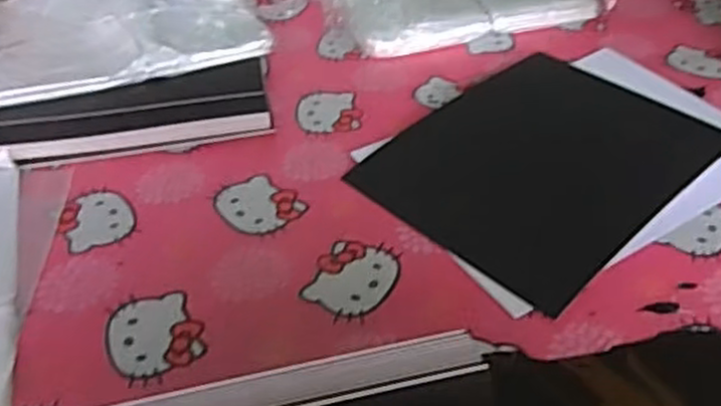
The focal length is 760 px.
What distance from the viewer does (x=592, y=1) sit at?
3.358ft

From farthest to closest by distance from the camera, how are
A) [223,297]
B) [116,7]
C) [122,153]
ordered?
1. [116,7]
2. [122,153]
3. [223,297]

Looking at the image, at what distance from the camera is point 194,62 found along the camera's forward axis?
0.854 metres

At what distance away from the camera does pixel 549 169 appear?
0.772 meters

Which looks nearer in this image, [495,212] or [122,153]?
[495,212]

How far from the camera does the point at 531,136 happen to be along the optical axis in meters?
0.813

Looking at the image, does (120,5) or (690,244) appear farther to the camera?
(120,5)

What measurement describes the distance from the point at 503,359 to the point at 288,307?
0.589 feet

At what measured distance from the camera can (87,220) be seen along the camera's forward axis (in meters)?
0.728

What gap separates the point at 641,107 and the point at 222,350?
1.777 ft

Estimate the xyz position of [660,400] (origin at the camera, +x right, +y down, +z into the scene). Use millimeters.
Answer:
(217, 140, 581)

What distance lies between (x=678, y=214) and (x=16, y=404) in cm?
58.9

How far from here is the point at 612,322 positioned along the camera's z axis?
640 mm

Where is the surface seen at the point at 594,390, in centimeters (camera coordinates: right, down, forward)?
(17.3, 13.6, 59.1)

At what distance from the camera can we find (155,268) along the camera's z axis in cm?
68.3

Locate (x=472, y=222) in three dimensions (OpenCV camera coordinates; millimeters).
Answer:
(103, 16, 718)

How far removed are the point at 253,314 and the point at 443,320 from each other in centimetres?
15.7

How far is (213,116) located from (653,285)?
1.563 ft

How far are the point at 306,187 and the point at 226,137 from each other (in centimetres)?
12.3

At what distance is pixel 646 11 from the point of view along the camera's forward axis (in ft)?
3.386

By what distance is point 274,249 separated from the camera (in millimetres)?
698

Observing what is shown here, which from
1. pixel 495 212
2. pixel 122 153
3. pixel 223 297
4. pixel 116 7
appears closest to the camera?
pixel 223 297

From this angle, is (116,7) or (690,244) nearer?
(690,244)
